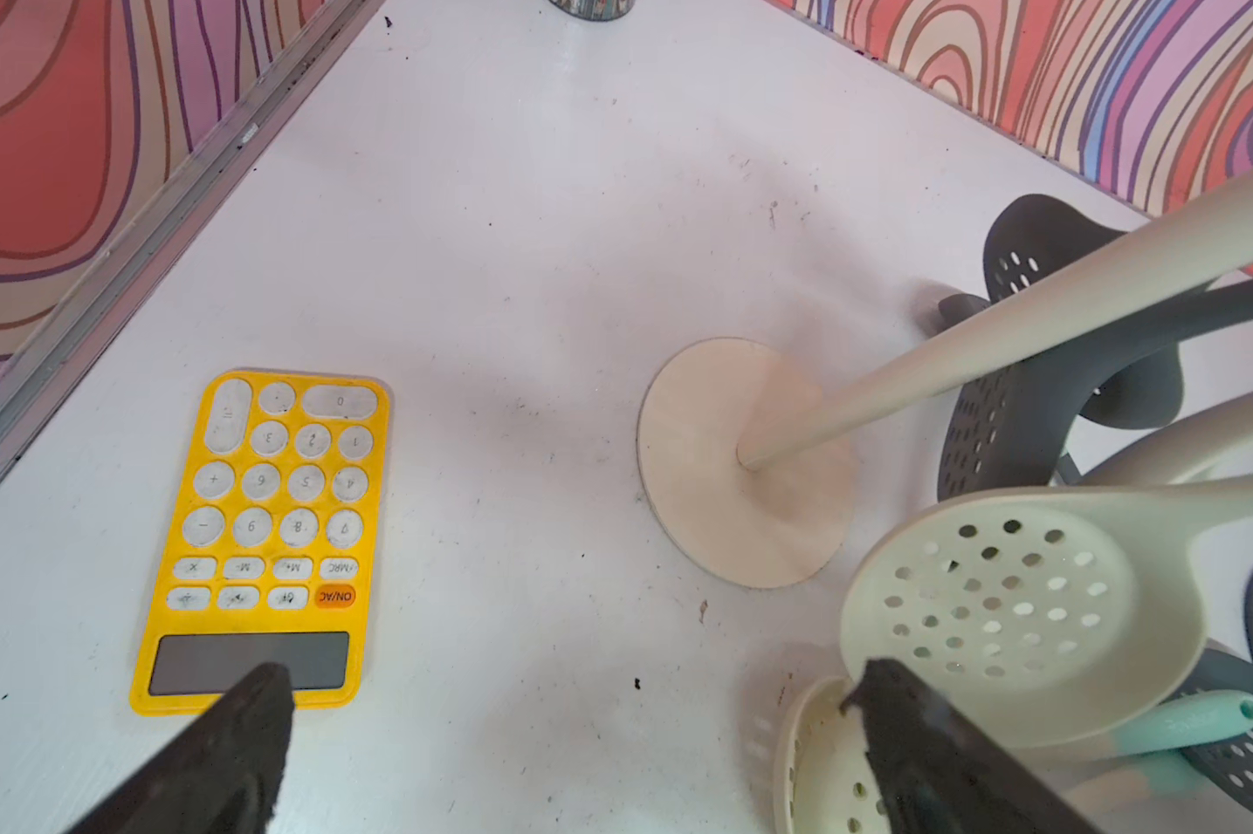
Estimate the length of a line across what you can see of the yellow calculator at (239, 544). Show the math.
Actual span ≈ 8.7 cm
Edges: (167, 537), (374, 559)
Span in pixels = √((374 − 167)² + (559 − 537)²) = 208 px
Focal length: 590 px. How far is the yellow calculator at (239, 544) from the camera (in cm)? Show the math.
Distance = focal length × actual span ÷ span in pixels = 590 × 8.7 ÷ 208 = 24.7 cm
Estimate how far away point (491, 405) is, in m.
0.32
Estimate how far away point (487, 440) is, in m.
0.31
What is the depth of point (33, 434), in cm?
26.9
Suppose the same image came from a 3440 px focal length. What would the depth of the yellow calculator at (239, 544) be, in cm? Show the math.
Distance = focal length × actual span ÷ span in pixels = 3440 × 8.7 ÷ 208 = 143.9 cm
